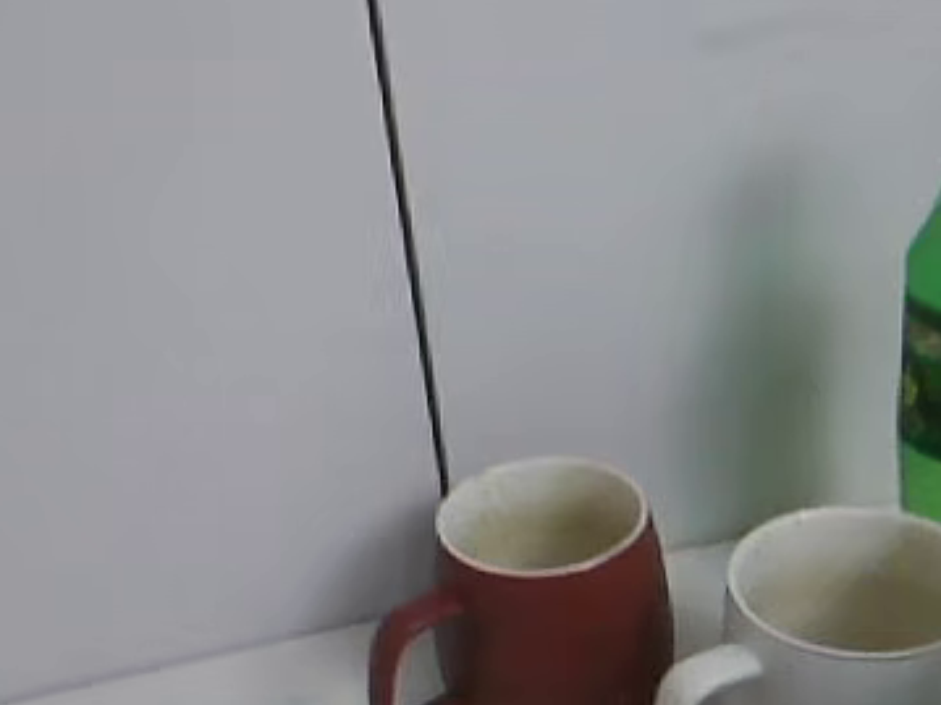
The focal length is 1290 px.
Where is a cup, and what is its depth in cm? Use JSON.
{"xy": [543, 611], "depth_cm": 44.2}
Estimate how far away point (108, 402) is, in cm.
49.4
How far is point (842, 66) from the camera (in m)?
0.49
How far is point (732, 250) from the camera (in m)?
0.52
